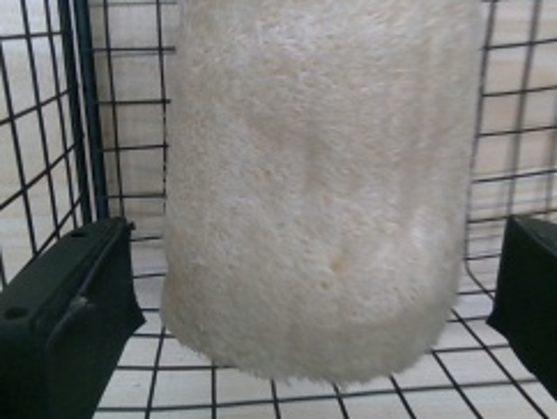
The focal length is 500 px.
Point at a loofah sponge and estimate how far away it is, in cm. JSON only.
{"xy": [325, 67], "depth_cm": 7.8}
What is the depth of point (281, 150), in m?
0.08
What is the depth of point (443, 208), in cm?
8.8
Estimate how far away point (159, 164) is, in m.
0.14
